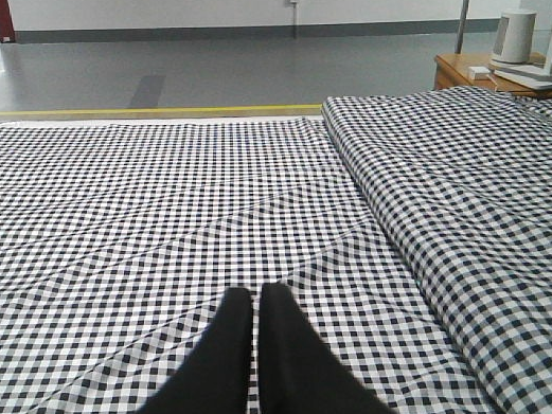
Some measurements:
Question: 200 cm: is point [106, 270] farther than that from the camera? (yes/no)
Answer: no

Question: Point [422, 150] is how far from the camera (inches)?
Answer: Its depth is about 43.4 in.

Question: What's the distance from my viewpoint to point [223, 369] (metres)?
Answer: Roughly 0.082 m from the viewpoint.

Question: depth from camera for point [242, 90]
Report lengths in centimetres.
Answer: 340.0 cm or so.

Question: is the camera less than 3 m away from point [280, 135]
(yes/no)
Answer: yes

